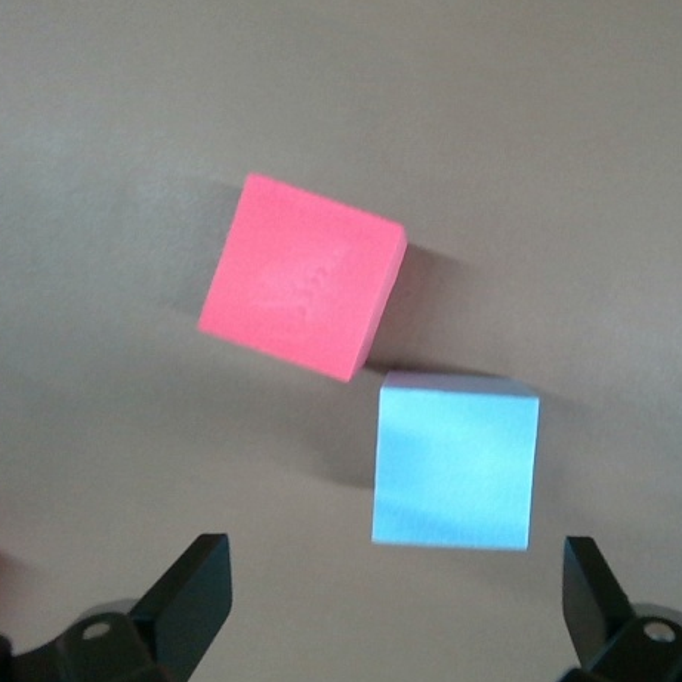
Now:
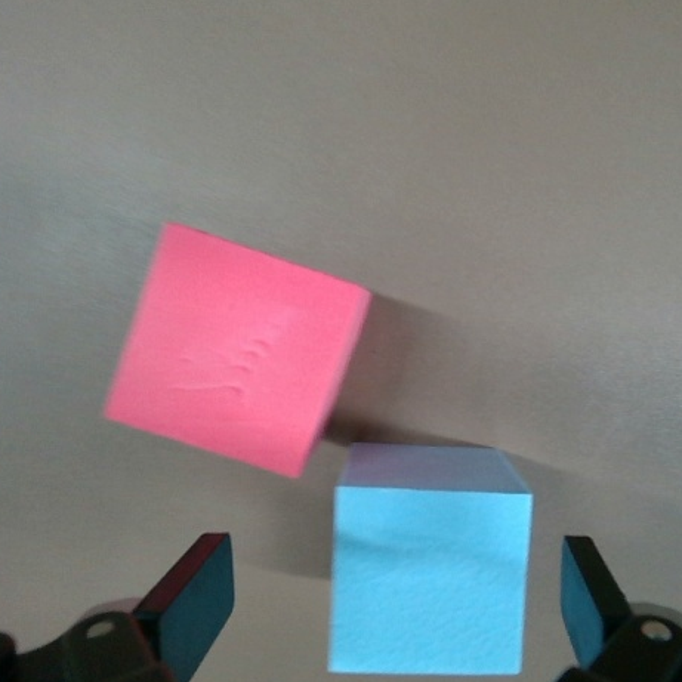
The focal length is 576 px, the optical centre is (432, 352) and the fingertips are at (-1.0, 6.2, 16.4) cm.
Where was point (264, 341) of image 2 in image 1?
[324, 269]
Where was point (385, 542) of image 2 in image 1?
[418, 435]
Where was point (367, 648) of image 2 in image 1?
[402, 522]
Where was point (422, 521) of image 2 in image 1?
[449, 419]
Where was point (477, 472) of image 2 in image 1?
[495, 386]
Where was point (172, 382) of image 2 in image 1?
[251, 300]
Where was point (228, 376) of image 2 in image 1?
[295, 297]
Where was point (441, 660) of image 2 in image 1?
[463, 535]
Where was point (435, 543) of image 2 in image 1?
[459, 437]
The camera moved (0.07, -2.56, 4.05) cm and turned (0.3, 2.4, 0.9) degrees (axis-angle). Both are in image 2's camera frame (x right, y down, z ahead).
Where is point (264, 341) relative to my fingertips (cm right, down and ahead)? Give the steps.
Same point in image 1: (324, 269)
Lens distortion: small
With the camera's turn undone = (324, 269) rotated by (-0.3, -2.4, -0.9) degrees = (298, 273)
Disparity in y = 273 - 341 = -68 px
Pixels from centre = 273 - 352 = -79 px
Depth = (focal length * move down - pixels from centre * move ahead) / disparity = (576 * (-2.56) - (-79) * 4.05) / (-68) = (-1474.56 - (-319.95)) / (-68) = -1154.61 / (-68) = 17.0 cm
Right of the camera = (x - centre x) * depth / focal length = (264 - 432) * 17.0 / 576 = -5.0 cm
Down from the camera = (y - centre y) * depth / focal length = (341 - 352) * 17.0 / 576 = -0.3 cm
From the fingertips = (right, down, depth) - fingertips = (-5.0, -0.3, 17.0) - (-1.0, 6.2, 16.4) = (-4.0, -6.5, 0.6) cm
Between the fingers? no
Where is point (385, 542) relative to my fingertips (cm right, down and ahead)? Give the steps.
Same point in image 1: (418, 435)
Lens distortion: small
With the camera's turn undone = (418, 435) rotated by (-0.3, -2.4, -0.9) degrees = (395, 439)
Disparity in y = 439 - 542 = -103 px
Pixels from centre = 439 - 352 = 87 px
Depth = (focal length * move down - pixels from centre * move ahead) / disparity = (576 * (-2.56) - 87 * 4.05) / (-103) = (-1474.56 - 352.35) / (-103) = -1826.91 / (-103) = 17.7 cm
Right of the camera = (x - centre x) * depth / focal length = (385 - 432) * 17.7 / 576 = -1.4 cm
Down from the camera = (y - centre y) * depth / focal length = (542 - 352) * 17.7 / 576 = 5.8 cm
From the fingertips = (right, down, depth) - fingertips = (-1.4, 5.8, 17.7) - (-1.0, 6.2, 16.4) = (-0.4, -0.4, 1.3) cm
Between the fingers? maybe
